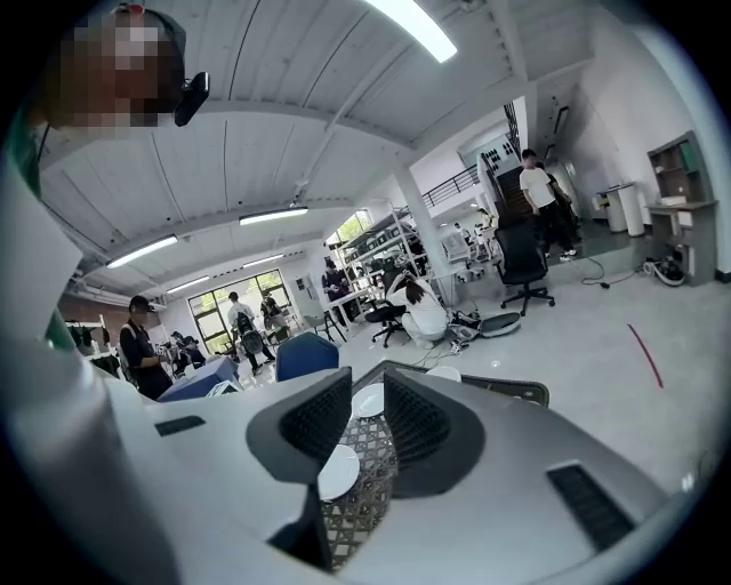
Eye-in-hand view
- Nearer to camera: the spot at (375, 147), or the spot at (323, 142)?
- the spot at (323, 142)
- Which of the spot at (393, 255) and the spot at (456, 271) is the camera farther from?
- the spot at (393, 255)
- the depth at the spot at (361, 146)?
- 2.20 m
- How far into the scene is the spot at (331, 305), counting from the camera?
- 3.46 m
